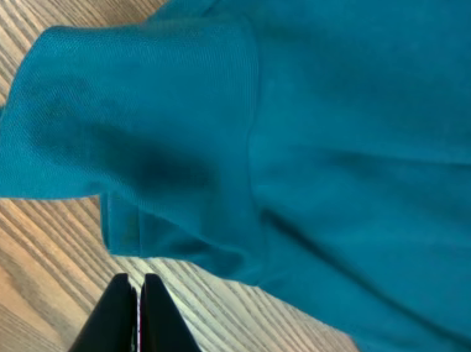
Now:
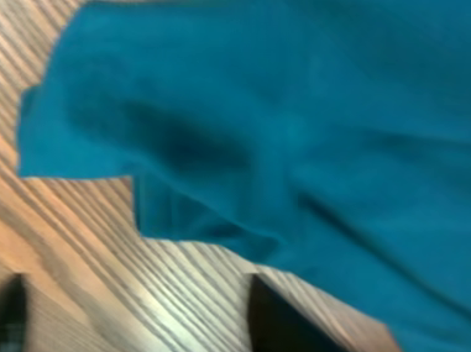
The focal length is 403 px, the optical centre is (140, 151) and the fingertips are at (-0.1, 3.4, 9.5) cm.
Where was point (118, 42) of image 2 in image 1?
[81, 67]
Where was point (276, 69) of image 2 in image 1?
[236, 91]
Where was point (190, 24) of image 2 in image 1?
[153, 49]
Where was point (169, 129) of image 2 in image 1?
[133, 150]
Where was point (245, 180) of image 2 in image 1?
[209, 199]
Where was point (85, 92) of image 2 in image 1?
[50, 114]
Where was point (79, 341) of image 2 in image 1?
out of view
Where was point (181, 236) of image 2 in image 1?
[149, 253]
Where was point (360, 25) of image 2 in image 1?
[314, 50]
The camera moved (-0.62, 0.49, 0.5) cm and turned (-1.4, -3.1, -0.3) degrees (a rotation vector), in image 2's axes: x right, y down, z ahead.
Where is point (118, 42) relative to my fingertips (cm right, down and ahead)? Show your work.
In image 1: (81, 67)
Lens distortion: small, but there's too little parallax to triangulate reliably
Depth by eye ≈ 19.5 cm
Right of the camera = (x - centre x) * depth / focal length = (118 - 140) * 19.5 / 403 = -1.1 cm
Down from the camera = (y - centre y) * depth / focal length = (42 - 151) * 19.5 / 403 = -5.3 cm
From the fingertips = (right, down, depth) - fingertips = (-1.1, -5.3, 19.5) - (-0.1, 3.4, 9.5) = (-1.0, -8.7, 10.0) cm
Would closing now pinch that exact spot? no
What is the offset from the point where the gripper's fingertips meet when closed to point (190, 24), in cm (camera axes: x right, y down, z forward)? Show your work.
In image 1: (153, 49)
Lens distortion: small, but there's too little parallax to triangulate reliably
Depth by eye ≈ 18.9 cm
Right of the camera = (x - centre x) * depth / focal length = (190 - 140) * 18.9 / 403 = 2.3 cm
Down from the camera = (y - centre y) * depth / focal length = (24 - 151) * 18.9 / 403 = -6.0 cm
From the fingertips = (right, down, depth) - fingertips = (2.3, -6.0, 18.9) - (-0.1, 3.4, 9.5) = (2.4, -9.4, 9.4) cm
Would closing now pinch that exact spot? no
